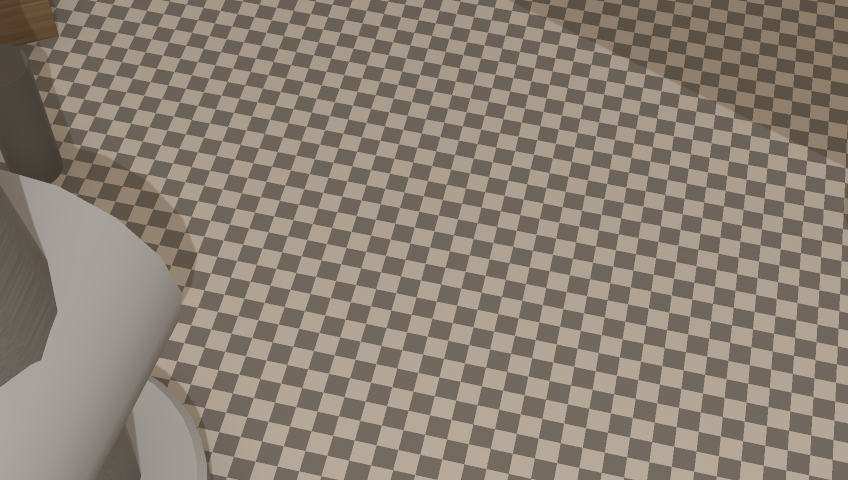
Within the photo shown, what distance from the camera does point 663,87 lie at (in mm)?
750

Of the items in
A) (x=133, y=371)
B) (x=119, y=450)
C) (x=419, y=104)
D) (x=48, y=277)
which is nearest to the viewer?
(x=48, y=277)

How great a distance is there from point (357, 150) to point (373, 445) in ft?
0.60

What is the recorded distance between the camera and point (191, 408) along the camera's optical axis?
0.62 metres

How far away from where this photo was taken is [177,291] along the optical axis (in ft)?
1.63

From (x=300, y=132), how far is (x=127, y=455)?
24.7cm

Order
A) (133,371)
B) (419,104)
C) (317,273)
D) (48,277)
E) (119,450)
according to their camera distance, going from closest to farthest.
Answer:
(48,277) < (133,371) < (119,450) < (317,273) < (419,104)

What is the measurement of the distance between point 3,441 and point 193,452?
157 mm

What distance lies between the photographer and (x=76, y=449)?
44.8cm

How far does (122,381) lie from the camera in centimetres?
46.9

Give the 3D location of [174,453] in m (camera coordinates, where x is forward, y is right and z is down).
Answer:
(0.571, -0.112, 0.096)

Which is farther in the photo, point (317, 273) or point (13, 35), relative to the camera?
point (13, 35)

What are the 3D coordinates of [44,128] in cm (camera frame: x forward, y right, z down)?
(67.0, -20.0, -5.9)

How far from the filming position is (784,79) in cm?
75.6

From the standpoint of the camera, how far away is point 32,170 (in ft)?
2.24

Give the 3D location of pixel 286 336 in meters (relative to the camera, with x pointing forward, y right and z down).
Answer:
(0.648, -0.070, 0.049)

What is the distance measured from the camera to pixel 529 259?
67.8 centimetres

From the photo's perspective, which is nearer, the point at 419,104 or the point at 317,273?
the point at 317,273

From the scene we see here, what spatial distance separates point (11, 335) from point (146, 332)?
67mm

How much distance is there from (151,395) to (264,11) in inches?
11.24

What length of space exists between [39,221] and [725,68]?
1.476 feet

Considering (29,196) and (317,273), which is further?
(317,273)

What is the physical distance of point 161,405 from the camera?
585mm
